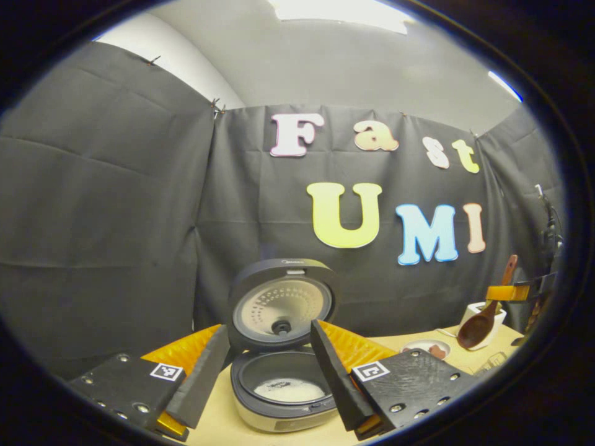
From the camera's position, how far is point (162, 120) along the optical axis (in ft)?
2.173

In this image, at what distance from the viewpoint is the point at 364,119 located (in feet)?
3.255

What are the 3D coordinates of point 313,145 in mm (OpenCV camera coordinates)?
(97, -459, 969)

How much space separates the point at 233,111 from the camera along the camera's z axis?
1.089 meters

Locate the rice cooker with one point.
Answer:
(279,406)

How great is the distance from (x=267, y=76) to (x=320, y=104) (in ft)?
5.677

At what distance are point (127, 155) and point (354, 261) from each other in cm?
105.2

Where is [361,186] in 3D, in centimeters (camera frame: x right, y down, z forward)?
(29.9, -19.0, 86.6)

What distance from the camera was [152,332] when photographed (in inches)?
20.17

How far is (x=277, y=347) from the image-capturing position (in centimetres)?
38.9

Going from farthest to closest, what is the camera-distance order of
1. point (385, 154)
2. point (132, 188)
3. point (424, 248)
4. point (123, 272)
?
point (385, 154) → point (424, 248) → point (132, 188) → point (123, 272)

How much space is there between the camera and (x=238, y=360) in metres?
0.335

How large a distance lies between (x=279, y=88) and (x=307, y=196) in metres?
2.418

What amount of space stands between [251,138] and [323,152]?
42.6 cm

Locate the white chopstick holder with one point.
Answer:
(465, 313)

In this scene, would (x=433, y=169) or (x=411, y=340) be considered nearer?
(x=411, y=340)

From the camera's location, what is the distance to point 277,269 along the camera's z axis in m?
0.331

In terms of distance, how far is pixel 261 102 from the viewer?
8.336ft

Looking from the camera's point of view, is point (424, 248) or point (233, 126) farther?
point (233, 126)
